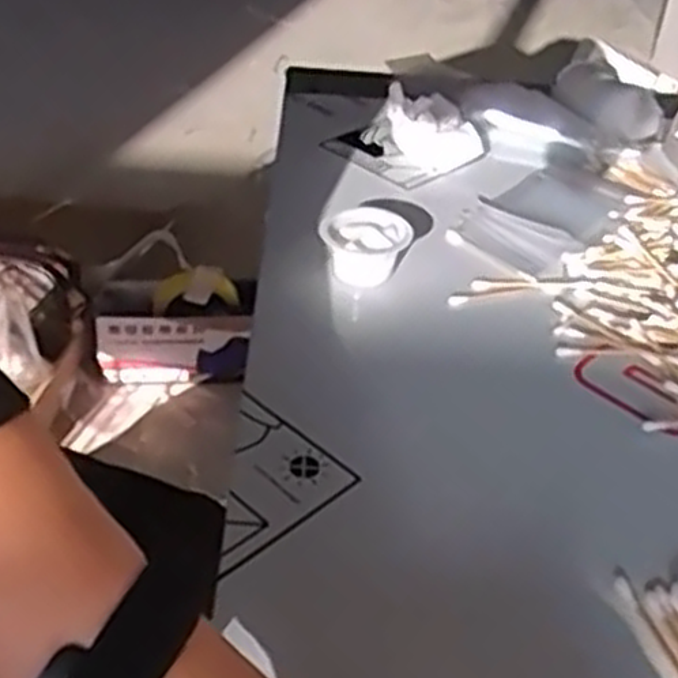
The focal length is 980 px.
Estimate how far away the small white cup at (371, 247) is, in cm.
60.5
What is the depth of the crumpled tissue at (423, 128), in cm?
74.3
